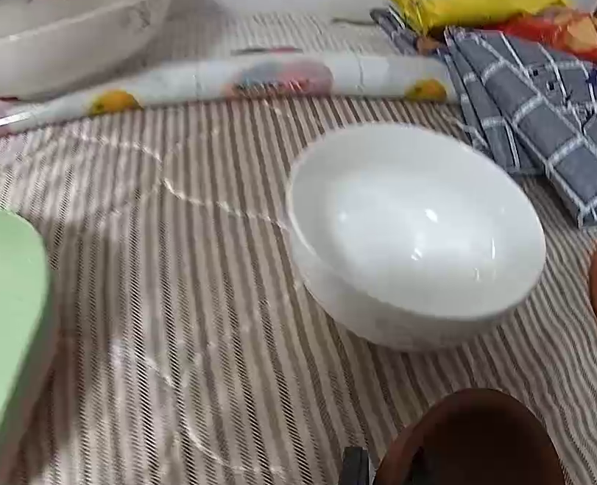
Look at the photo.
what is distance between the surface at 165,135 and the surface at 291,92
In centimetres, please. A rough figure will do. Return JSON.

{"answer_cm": 10}

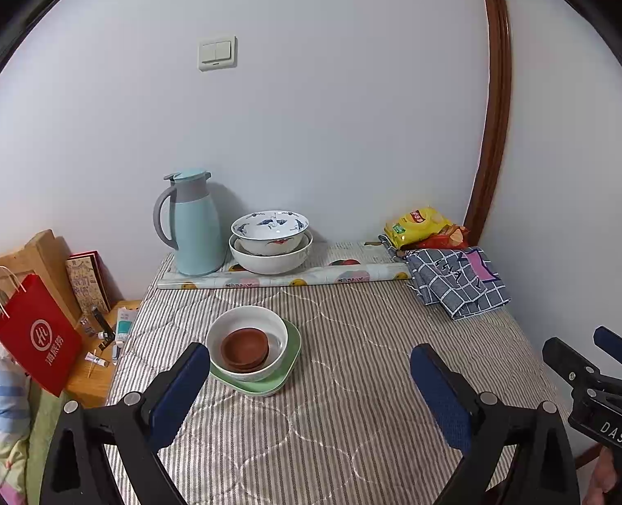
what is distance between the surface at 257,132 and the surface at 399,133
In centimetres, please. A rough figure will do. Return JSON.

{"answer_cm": 37}

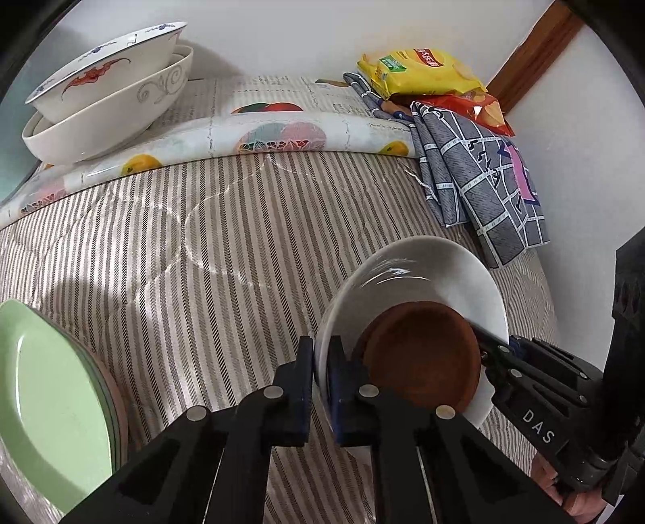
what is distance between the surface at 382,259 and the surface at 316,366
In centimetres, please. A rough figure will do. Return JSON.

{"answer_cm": 6}

